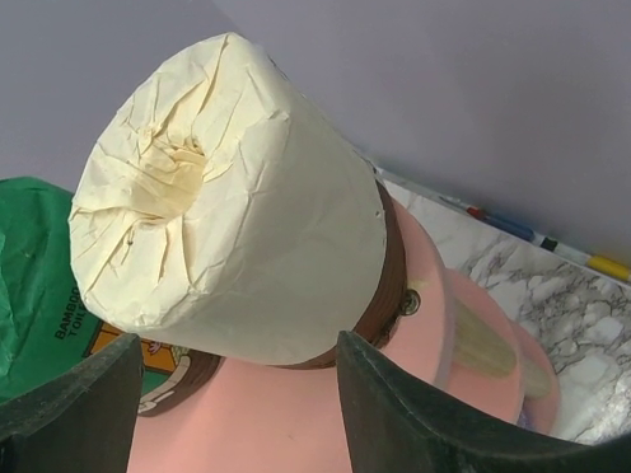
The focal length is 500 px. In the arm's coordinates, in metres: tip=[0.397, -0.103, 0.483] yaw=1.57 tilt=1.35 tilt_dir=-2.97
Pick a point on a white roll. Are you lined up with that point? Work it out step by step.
White roll: pixel (227, 218)
Spot straight below the gripper: (237, 344)
Offset right in the picture: about 0.005 m
Offset up in the picture: about 0.036 m
Picture right, in the arm's axes = (cos(yaw), sin(yaw)) = (cos(1.57), sin(1.57)) = (0.001, 1.000)
Picture up, in the arm's axes = (-sin(yaw), cos(yaw)) = (-1.000, 0.001)
Move = offset right * picture right + offset up * picture up = 0.005 * (0.001, 1.000) + 0.036 * (-1.000, 0.001) = (-0.036, 0.005) m
Goal = tip + move = (0.397, -0.103) + (-0.036, 0.005) = (0.361, -0.098) m
Distance to move = sqrt((-0.036)^2 + 0.005^2) = 0.036 m
Lined up (within 0.02 m)? 0.036 >= 0.02, so no
